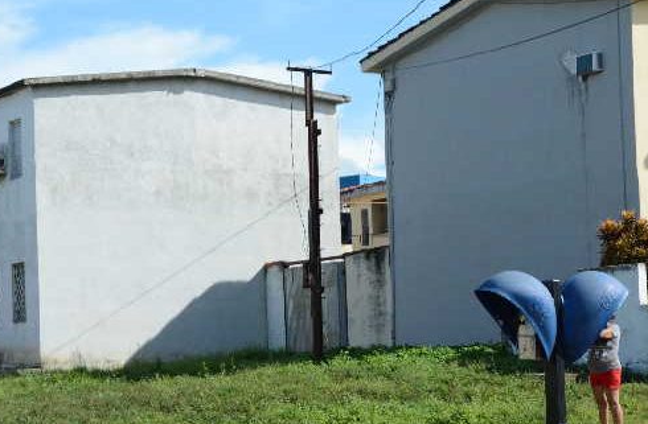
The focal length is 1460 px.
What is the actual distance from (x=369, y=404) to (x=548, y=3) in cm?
1043

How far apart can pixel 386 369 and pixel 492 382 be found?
2107 millimetres

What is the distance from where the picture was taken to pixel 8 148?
3284 centimetres

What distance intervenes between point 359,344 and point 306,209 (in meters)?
5.45

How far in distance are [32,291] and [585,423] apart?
16.8m

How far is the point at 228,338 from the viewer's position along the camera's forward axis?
34.3 meters

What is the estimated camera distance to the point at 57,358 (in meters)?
31.5

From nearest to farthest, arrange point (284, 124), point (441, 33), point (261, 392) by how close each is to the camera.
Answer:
point (261, 392) → point (441, 33) → point (284, 124)

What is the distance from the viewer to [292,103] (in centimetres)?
3596

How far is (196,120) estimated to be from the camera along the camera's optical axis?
111 ft

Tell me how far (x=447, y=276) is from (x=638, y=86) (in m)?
6.01

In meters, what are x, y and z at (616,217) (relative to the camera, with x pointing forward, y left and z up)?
(25.23, -5.03, -0.09)

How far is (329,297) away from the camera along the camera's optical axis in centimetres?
3221

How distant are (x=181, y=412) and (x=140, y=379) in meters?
5.68

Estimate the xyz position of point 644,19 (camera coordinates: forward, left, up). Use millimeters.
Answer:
(25365, -5528, 3328)

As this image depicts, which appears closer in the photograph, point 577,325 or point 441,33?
point 577,325

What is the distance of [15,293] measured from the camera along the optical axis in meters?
32.7

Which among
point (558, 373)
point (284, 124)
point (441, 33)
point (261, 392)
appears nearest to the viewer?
point (558, 373)

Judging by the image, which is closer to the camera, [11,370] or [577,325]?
[577,325]

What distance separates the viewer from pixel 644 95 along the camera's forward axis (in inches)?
992

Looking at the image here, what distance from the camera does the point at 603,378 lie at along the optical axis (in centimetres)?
1610

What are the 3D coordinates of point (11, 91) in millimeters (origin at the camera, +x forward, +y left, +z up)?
(32422, 6945, 2672)

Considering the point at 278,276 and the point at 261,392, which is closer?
the point at 261,392
